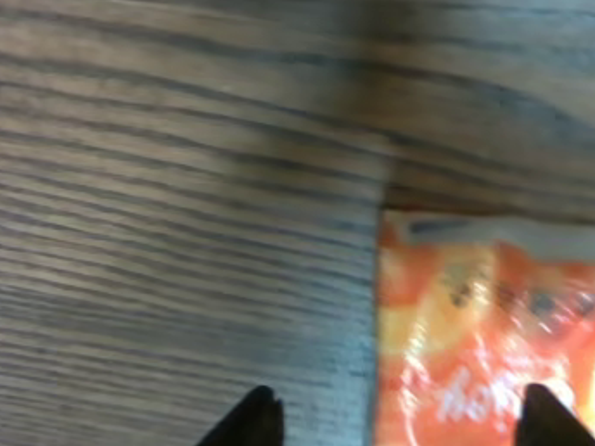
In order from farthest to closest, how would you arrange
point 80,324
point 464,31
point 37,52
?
point 80,324
point 37,52
point 464,31

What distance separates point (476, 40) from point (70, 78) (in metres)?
0.09

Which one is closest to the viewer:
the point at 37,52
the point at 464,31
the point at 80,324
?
the point at 464,31

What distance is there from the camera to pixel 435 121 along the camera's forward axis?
11.8cm

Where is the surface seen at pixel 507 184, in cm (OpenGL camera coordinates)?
(4.6, 0.9, -11.8)

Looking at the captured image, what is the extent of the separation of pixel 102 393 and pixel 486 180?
116 millimetres

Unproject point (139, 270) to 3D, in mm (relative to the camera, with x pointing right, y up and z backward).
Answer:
(-38, -12, -145)

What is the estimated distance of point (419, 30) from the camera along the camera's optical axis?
0.11 metres

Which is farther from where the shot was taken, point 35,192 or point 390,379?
point 35,192

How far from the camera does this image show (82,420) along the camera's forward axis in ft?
0.54

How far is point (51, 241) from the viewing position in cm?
14.8

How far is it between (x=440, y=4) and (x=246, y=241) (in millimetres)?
68

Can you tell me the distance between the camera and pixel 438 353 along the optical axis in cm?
11.6

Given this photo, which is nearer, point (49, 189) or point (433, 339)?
point (433, 339)

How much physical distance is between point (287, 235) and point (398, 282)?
0.03 meters

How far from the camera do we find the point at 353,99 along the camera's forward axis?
12.0 centimetres

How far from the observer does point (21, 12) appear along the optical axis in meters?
0.13

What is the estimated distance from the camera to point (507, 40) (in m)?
0.11

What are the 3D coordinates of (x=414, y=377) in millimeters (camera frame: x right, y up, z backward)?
(25, -33, -119)

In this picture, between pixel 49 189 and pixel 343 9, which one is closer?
pixel 343 9

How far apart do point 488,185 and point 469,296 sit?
0.03 m

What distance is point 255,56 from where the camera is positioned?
122mm
